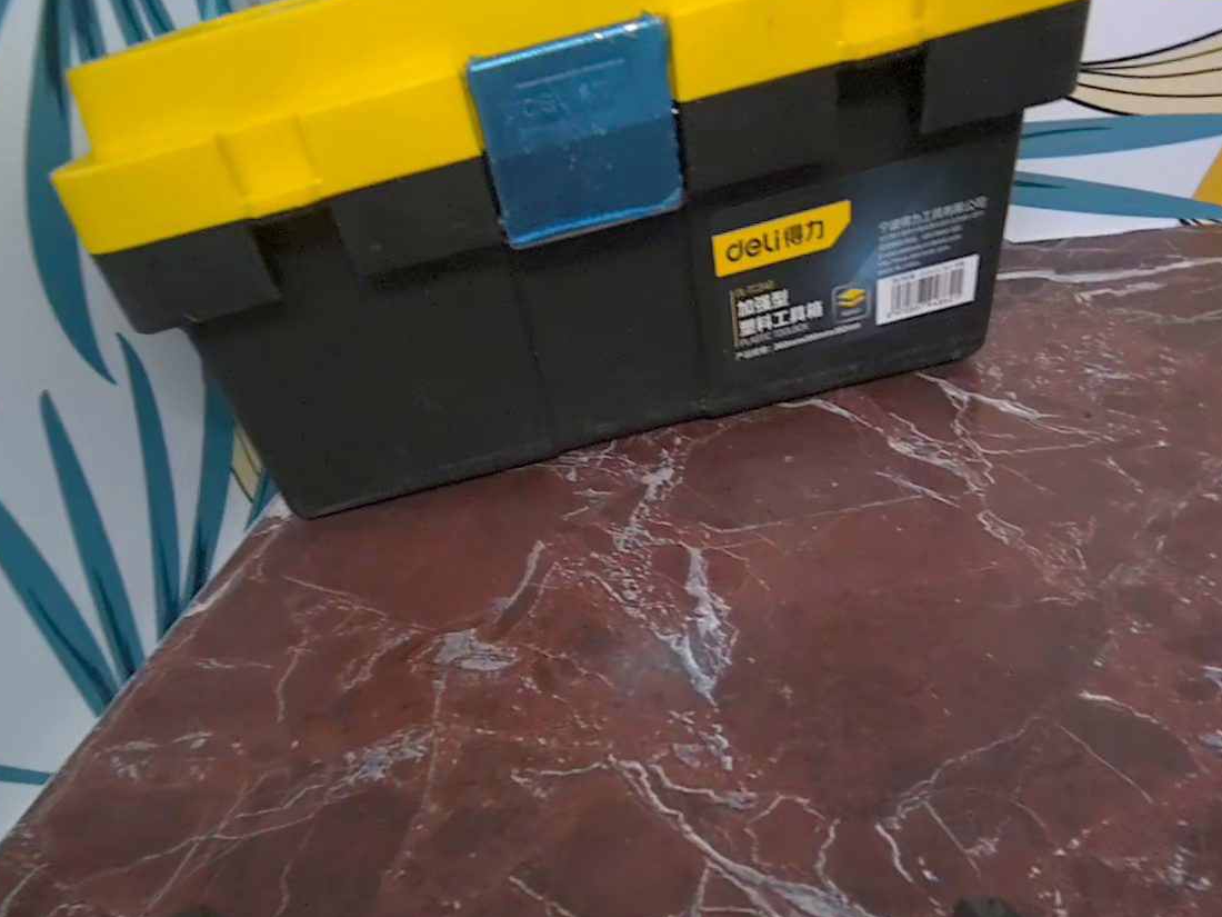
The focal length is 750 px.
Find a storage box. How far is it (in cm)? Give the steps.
Position in the image: (571, 186)
Edge pixels: (127, 313), (1078, 54)
Apparent size = sqrt((1078 - 127)^2 + (313 - 54)^2) = 986 px
Real size: about 34.3 cm
Distance from the camera = focal length * real size / apparent size = 750 * 34.3 / 986 = 26.1 cm
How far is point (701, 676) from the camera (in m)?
0.239
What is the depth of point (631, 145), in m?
0.254
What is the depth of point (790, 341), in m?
0.319
